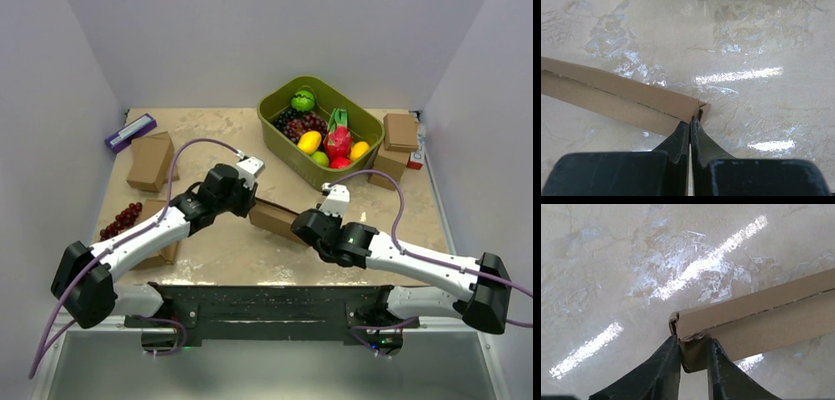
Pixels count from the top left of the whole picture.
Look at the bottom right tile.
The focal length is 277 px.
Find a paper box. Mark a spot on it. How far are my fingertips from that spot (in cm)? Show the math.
Where the fingertips would meet: pixel (693, 342), depth ≈ 14.8 cm
Paper box: pixel (818, 302), depth ≈ 15.6 cm
Ahead = object depth - fingertip depth = 15.6 - 14.8 = 0.8 cm
Right of the fingertips ≈ 7.0 cm
Down from the fingertips ≈ -2.1 cm
Total distance = √(ahead² + right² + down²) = √(0.8² + 7.0² + (-2.1)²) = 7.4 cm
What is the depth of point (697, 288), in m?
0.288
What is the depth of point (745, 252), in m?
0.296
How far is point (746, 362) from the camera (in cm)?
28.8
